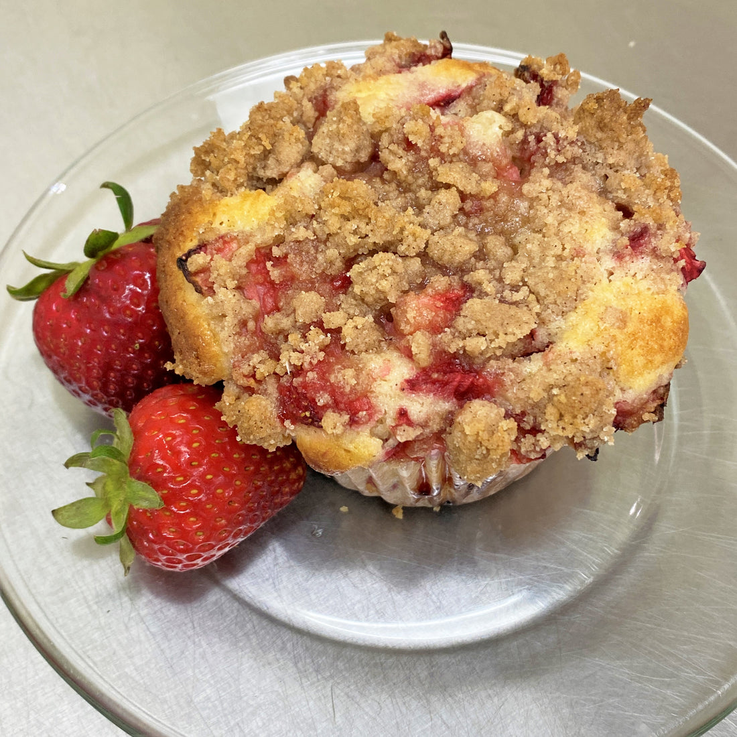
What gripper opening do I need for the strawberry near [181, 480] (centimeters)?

Roughly 3.6cm.

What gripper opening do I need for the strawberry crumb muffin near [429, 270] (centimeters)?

Maybe 9.7cm.

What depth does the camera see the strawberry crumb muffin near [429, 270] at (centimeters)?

Looks like 18.8cm.

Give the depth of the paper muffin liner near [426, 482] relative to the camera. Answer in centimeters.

It's 21.2cm away.

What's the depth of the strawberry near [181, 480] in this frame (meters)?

About 0.201m.

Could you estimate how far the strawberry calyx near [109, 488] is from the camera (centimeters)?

About 20.0cm from the camera.

